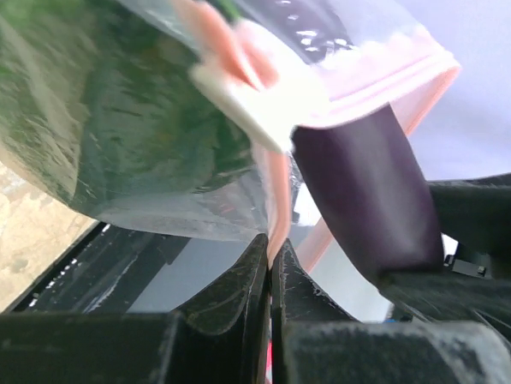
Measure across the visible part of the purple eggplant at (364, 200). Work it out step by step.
Physical size: about 4.8 cm
Opposite edges: (325, 218), (422, 175)
Size in the image = sqrt((422 - 325)^2 + (218 - 175)^2) = 106 px
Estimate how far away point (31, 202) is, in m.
0.308
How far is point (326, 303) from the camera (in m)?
0.081
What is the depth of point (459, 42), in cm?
52.0
